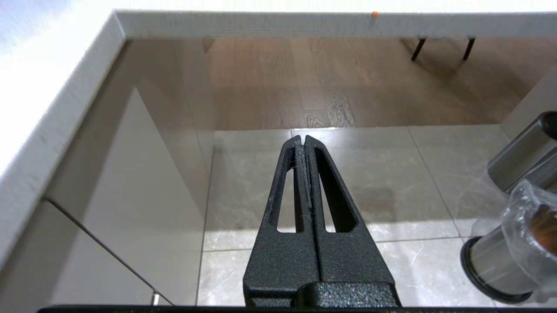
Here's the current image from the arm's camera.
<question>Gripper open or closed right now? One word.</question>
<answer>Closed</answer>
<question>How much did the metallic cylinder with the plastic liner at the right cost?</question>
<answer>I can't tell its price from a photo.</answer>
<question>Depth order question: does the trash bin located at (x=513, y=256) come after the spot at pixel (x=103, y=112) going away from the camera?</question>
<answer>yes</answer>
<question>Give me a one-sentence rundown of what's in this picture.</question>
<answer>A black gripper points out over a light tiled floor that meets wood flooring, with a pale counter edge and cabinet panels at the left and shiny metallic cylinders at the right, one of them lined with clear plastic.</answer>
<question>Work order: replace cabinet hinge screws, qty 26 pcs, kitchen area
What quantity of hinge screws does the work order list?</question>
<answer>26 pcs</answer>
<question>Give me the depth of the spot at pixel (x=335, y=98).</question>
<answer>1.62 m</answer>
